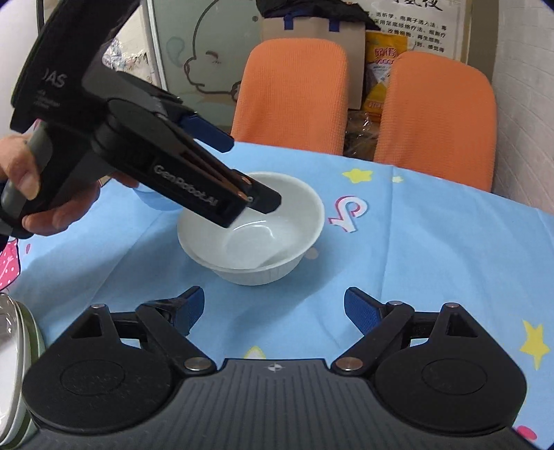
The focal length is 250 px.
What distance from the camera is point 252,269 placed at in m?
0.165

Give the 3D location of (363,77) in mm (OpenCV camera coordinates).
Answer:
(331, -559, 823)

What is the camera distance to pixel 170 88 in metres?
1.444

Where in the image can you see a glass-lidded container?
(14, 363)

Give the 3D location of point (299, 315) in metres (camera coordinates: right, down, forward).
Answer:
(0.017, 0.065, 0.180)

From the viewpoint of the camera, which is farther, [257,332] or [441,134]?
[441,134]

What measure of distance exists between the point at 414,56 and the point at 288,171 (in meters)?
0.588

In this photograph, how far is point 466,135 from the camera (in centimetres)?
55.3

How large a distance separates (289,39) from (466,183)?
2.221 feet

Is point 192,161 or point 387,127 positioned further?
point 387,127

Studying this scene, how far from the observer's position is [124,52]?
1347 mm

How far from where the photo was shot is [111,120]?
85mm

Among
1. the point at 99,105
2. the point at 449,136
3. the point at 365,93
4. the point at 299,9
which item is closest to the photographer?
the point at 99,105

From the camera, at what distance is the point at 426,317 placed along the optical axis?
7.9 cm

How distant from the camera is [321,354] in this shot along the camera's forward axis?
0.156 m

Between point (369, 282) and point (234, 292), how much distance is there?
0.355 ft

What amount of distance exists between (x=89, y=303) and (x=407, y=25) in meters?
1.271

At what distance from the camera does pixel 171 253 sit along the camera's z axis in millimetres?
232
